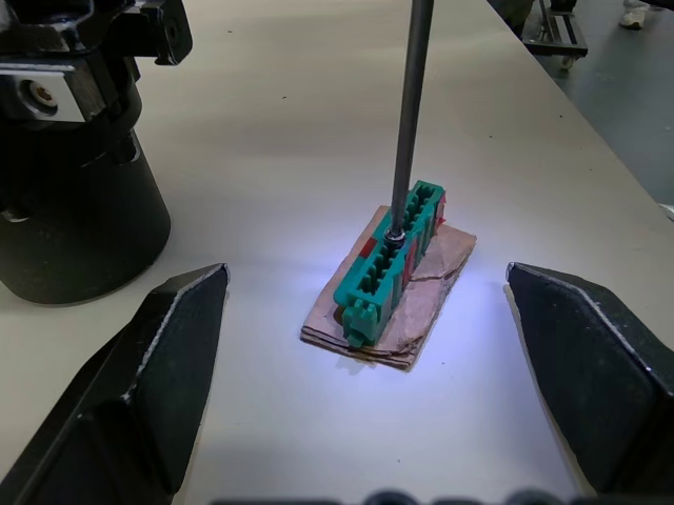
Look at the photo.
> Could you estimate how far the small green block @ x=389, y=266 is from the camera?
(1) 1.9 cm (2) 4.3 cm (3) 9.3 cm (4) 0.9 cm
3
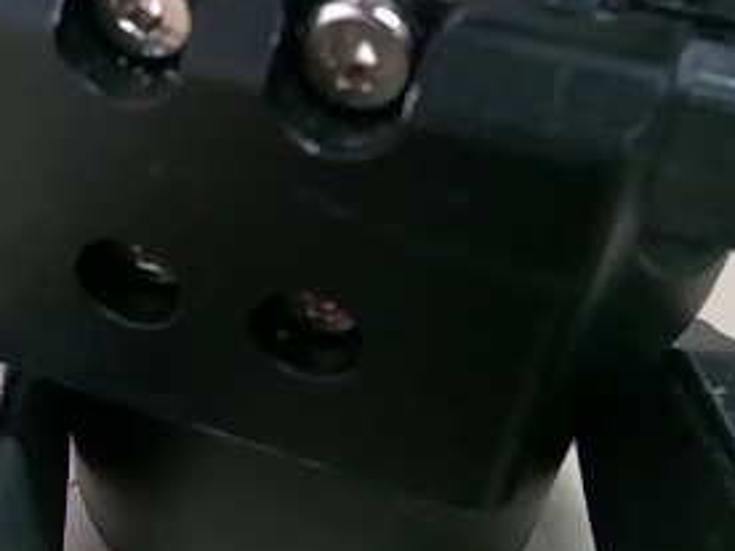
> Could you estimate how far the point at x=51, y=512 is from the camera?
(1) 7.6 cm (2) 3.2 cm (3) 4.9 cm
1
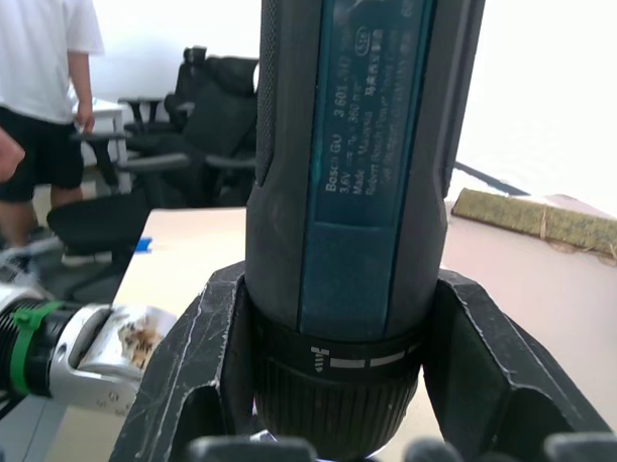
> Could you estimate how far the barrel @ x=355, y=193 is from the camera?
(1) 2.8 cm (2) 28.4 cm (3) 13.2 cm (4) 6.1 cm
4
